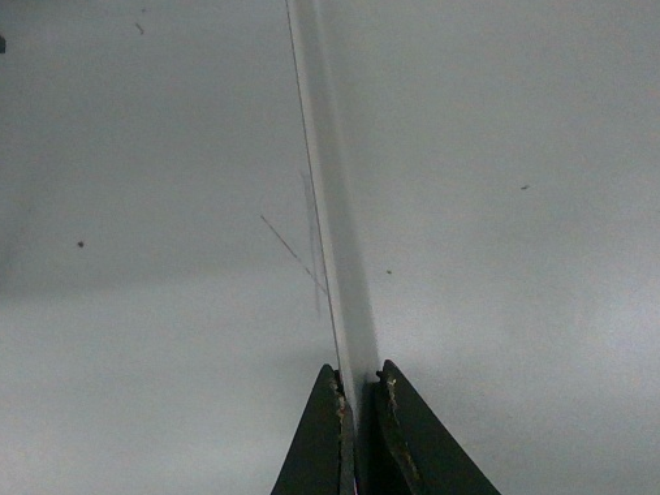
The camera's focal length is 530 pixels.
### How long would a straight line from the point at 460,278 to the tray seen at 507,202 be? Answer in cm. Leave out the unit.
2

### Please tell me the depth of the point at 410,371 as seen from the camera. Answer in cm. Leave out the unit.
12

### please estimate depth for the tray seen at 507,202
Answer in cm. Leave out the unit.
12

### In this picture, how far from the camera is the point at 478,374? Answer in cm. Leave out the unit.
11

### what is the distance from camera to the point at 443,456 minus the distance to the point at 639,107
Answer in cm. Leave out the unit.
-6

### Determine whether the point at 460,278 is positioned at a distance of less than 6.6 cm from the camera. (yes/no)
No.

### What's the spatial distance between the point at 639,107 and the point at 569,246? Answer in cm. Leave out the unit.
4

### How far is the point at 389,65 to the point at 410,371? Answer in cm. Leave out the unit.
7

